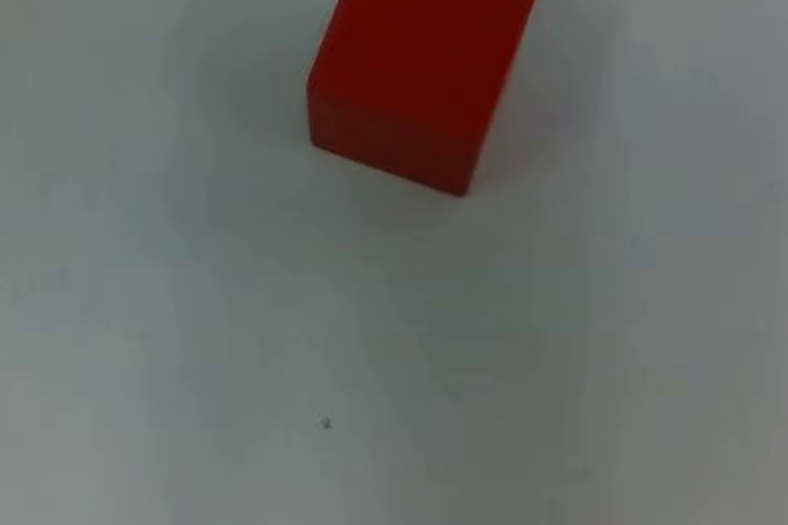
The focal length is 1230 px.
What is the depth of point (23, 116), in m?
0.380
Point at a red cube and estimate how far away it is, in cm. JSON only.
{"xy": [422, 61], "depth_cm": 32.8}
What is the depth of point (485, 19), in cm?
32.9
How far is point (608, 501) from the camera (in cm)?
34.6
